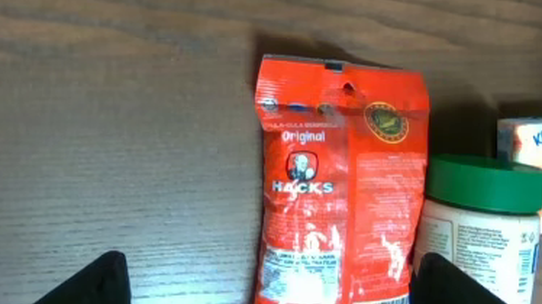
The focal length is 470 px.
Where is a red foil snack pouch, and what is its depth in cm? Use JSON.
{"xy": [342, 112], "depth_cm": 26.5}
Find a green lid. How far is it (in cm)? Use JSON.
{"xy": [484, 184], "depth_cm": 25.5}
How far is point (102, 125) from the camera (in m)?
0.260
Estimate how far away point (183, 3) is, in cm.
26.6
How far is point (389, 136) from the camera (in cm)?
26.8
